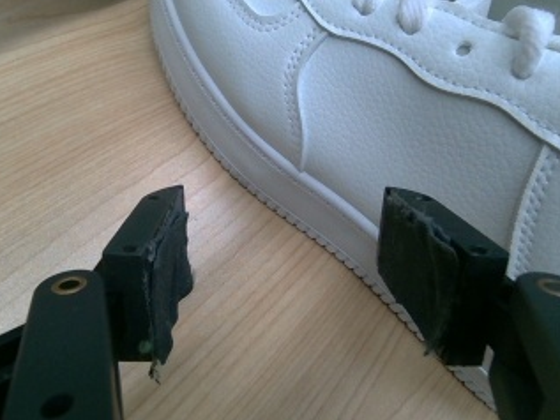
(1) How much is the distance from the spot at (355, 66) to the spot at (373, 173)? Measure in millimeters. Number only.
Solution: 35
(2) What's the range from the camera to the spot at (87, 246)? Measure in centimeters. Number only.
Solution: 13.6
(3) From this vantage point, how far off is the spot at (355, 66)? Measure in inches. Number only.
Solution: 4.9
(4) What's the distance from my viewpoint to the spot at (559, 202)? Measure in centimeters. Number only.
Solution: 10.1
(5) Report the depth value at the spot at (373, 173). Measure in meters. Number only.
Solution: 0.129
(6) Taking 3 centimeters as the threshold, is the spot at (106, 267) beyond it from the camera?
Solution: yes
